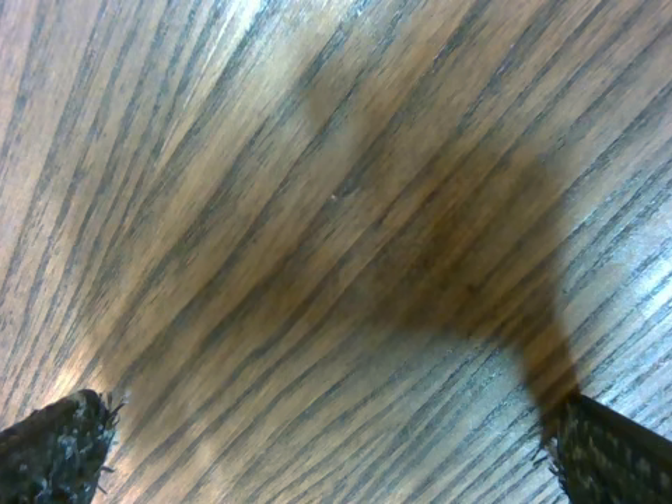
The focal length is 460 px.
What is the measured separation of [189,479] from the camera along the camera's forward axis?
11.7cm

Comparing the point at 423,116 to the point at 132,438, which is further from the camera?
the point at 132,438

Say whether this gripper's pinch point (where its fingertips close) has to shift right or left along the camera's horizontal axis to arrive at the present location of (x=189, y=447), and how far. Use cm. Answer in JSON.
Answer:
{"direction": "left", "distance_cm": 3.7}

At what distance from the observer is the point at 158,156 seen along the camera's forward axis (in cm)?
8.6

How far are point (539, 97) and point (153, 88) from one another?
0.067 m

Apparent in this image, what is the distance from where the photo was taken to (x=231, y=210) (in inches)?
3.47

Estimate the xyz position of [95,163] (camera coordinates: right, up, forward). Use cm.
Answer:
(-4.7, 1.7, 8.8)

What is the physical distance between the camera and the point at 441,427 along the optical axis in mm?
101

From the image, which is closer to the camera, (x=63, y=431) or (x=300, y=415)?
(x=63, y=431)

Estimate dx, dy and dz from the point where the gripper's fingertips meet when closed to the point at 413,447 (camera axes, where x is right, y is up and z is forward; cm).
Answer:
(1.7, -1.0, 0.9)

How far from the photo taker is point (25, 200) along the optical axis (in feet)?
0.307

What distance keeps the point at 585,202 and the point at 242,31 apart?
6.6 centimetres

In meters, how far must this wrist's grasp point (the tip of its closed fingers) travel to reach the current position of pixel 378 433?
0.015

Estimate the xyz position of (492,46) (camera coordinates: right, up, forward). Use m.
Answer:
(0.025, 0.033, 0.072)

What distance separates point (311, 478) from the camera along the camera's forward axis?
0.367ft

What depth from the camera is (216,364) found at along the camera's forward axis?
102mm

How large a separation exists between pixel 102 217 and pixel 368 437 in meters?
0.075

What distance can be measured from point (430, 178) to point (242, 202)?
0.035 meters

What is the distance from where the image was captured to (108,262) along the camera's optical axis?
0.316ft

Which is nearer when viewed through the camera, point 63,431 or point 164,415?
point 63,431

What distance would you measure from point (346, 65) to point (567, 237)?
0.050 metres

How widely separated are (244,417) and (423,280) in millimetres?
55

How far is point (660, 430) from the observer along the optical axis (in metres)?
0.095

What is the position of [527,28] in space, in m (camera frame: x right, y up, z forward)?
(0.030, 0.035, 0.070)

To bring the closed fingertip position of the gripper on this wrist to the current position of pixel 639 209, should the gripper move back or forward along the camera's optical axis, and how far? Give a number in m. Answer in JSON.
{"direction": "back", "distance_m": 0.017}
